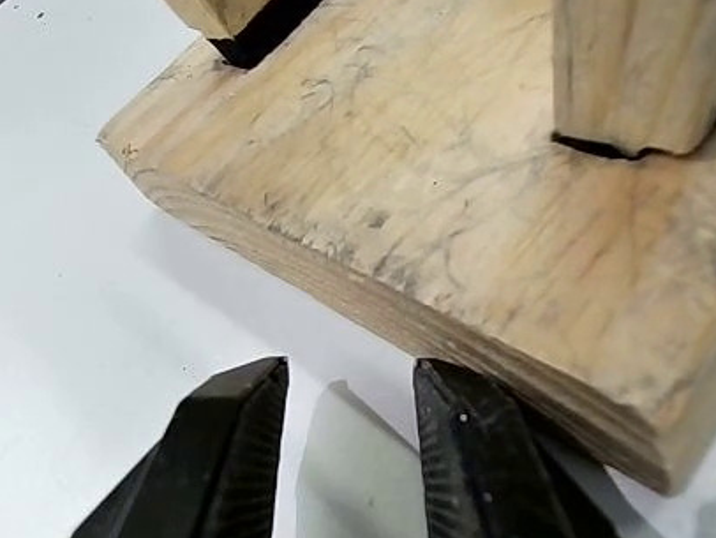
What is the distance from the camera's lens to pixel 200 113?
153 mm

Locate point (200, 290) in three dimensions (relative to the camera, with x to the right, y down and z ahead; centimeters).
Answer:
(-4.2, 0.6, 14.3)

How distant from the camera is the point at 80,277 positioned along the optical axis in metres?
0.166

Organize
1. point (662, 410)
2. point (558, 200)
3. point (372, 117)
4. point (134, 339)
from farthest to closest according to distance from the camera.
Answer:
point (134, 339), point (372, 117), point (558, 200), point (662, 410)

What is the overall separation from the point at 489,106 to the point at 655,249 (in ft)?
0.139

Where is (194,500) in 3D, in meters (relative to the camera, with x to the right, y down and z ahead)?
(-0.019, 0.026, 0.058)

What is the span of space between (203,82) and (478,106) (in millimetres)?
94

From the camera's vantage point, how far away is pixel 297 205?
4.20 inches

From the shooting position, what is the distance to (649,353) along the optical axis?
0.062 m

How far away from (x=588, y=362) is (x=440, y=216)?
0.112 feet

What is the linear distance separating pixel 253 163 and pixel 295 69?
3.4 cm

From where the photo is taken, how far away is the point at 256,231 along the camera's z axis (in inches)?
4.64

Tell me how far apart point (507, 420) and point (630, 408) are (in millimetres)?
14

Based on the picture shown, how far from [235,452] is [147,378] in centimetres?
7.3

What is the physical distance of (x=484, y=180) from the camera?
0.089 meters

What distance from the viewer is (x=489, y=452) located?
0.198ft

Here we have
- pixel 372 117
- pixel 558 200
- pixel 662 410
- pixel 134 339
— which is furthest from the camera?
pixel 134 339

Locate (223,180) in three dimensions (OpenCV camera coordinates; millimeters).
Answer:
(-30, -19, 125)

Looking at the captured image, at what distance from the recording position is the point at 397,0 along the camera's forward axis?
14.2cm

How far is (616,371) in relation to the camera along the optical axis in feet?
0.206

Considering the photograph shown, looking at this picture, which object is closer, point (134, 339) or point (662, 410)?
point (662, 410)

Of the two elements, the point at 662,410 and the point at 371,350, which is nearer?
the point at 662,410

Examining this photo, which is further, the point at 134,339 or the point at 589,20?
the point at 134,339
